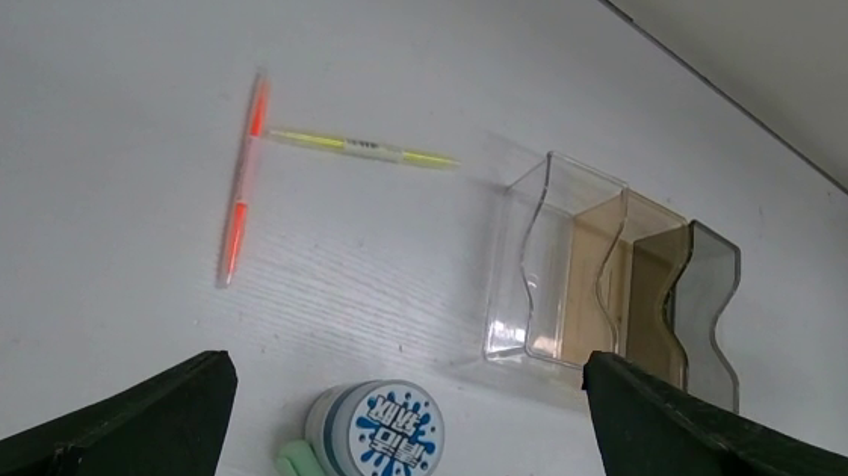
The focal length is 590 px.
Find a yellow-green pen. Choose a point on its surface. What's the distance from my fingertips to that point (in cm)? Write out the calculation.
Where the fingertips would meet: pixel (408, 363), depth ≈ 14.9 cm
Yellow-green pen: pixel (372, 150), depth ≈ 43.9 cm
Forward = object depth - fingertip depth = 43.9 - 14.9 = 29.0 cm
Right of the fingertips ≈ -3.8 cm
Down from the fingertips ≈ -12.6 cm
Straight-line distance = √(forward² + right² + down²) = √(29.0² + (-3.8)² + (-12.6)²) = 31.8 cm
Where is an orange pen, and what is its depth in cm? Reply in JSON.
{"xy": [251, 153], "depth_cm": 39.1}
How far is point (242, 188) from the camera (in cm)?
38.4
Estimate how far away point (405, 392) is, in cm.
34.2
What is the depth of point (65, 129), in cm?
33.7
